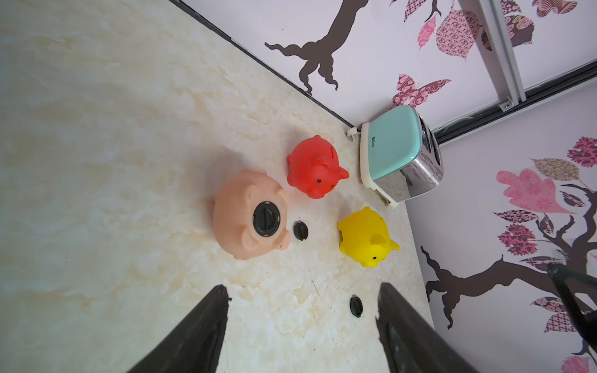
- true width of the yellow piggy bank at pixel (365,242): 11.3 cm.
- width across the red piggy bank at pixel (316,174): 11.2 cm.
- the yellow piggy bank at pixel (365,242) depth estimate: 43.9 cm.
